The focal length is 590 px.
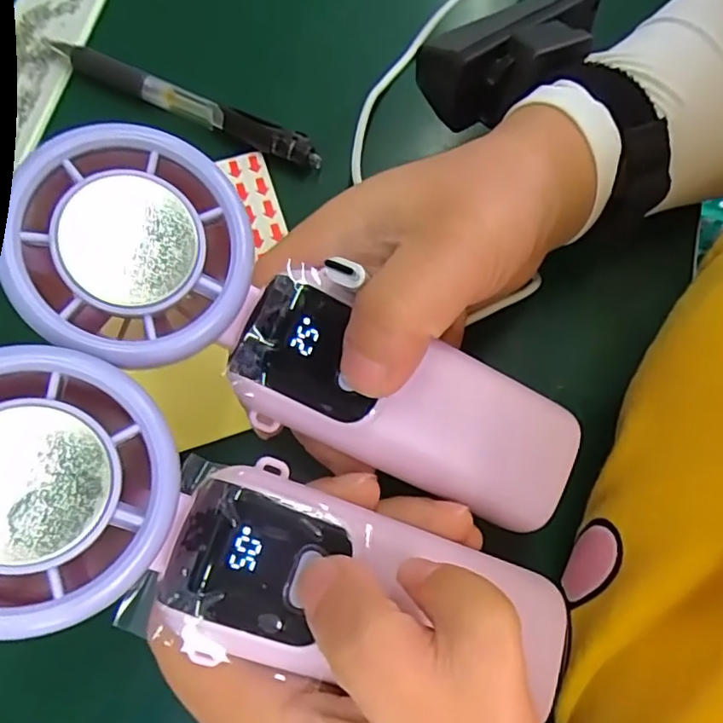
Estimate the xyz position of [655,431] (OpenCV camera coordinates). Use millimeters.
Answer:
(89, 21, 181)

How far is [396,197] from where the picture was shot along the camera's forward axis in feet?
0.544

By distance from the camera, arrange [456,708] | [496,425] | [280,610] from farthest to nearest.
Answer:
[496,425] → [280,610] → [456,708]

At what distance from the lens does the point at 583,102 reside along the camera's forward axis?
20.1 centimetres

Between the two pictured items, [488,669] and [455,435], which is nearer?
[488,669]

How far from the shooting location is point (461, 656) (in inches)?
4.61

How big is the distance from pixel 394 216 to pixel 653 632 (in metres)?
0.133

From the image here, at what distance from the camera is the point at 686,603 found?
0.513 feet

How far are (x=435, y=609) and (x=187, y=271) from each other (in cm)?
9.2

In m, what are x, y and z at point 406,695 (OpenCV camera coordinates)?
(0.009, 0.064, 0.115)

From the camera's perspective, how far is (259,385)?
156 millimetres

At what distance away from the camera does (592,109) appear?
7.89 inches

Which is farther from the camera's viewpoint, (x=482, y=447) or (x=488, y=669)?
(x=482, y=447)

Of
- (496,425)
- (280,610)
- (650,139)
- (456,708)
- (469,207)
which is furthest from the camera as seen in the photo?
(650,139)

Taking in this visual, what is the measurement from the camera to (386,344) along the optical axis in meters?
0.146

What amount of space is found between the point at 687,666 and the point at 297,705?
0.320 feet

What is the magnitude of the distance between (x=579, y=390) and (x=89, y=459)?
0.247 meters

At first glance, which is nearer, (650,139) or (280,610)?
(280,610)

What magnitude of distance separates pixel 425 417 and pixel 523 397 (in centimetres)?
3.4

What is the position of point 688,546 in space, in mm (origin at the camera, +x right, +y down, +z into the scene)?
(89, 50, 161)

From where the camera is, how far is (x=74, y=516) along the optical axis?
114mm

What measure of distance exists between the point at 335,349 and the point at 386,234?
3.6 cm

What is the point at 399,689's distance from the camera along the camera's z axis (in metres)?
0.115
